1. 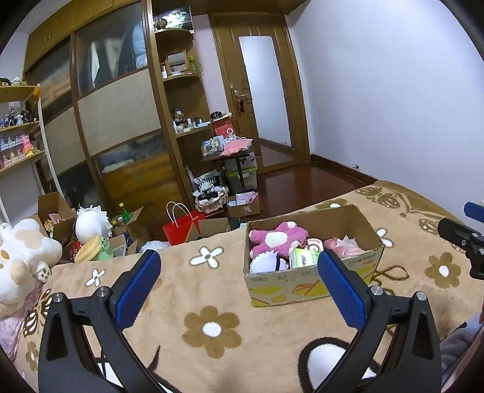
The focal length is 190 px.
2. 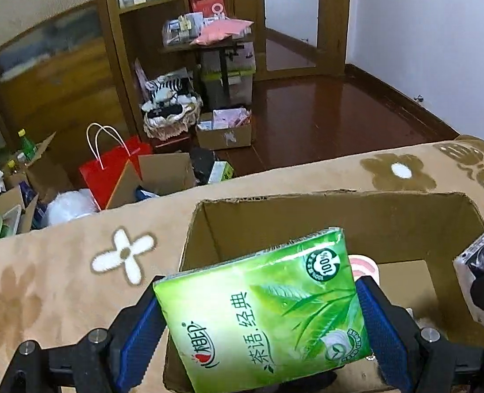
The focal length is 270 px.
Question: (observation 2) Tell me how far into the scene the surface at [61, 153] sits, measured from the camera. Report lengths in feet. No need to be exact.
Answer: 4 feet

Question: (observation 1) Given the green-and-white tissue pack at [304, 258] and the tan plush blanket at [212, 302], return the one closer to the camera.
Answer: The green-and-white tissue pack

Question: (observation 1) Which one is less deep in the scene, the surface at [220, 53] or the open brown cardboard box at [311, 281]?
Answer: The open brown cardboard box at [311, 281]

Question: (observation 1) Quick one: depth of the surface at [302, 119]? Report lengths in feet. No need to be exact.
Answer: 7 feet

